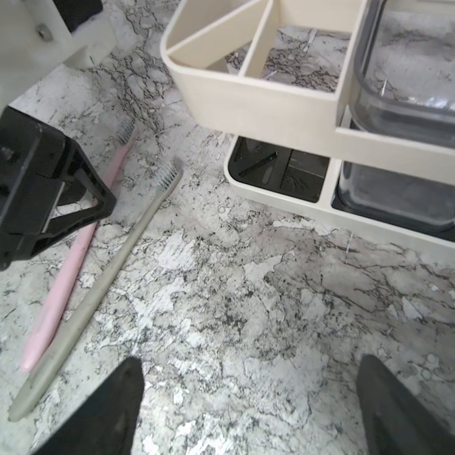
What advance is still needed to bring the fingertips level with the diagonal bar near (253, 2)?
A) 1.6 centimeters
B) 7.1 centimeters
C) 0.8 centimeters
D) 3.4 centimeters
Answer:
B
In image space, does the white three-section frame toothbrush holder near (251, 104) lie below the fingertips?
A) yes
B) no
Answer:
B
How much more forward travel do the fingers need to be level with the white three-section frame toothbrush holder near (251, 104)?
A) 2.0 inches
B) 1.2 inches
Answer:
A
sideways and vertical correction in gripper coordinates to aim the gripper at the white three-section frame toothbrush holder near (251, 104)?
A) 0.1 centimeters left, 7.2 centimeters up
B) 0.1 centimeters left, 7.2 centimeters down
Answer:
A
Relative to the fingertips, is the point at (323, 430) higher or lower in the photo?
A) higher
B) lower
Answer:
B
